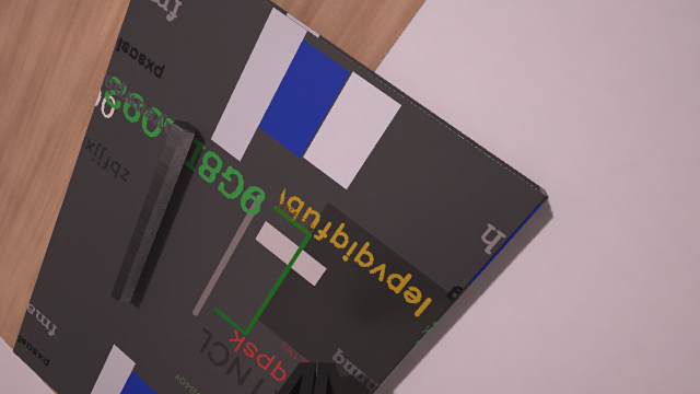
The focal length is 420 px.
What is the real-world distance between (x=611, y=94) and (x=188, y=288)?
5.58 inches

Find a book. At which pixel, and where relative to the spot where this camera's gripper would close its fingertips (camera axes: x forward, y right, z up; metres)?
[260,213], offset (0.015, -0.019, 0.044)

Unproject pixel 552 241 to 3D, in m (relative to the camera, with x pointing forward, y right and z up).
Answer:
(0.114, 0.055, -0.012)

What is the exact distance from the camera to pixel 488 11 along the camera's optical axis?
10.7cm

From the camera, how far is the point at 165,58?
130 mm

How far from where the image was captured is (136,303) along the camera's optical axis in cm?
15.9

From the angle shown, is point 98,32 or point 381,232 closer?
point 381,232

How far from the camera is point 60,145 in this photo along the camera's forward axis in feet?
0.546

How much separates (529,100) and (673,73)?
0.031 meters

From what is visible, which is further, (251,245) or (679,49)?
(251,245)

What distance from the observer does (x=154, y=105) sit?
0.444 feet

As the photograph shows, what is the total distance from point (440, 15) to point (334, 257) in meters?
0.074

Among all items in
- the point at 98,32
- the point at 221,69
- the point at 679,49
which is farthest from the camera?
the point at 98,32

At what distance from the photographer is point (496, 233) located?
10.9cm

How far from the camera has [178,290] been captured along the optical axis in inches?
5.92

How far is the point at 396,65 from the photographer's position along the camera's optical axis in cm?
11.7

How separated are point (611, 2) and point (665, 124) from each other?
3.1 centimetres

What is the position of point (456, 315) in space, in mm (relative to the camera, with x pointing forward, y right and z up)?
(128, 33, -36)
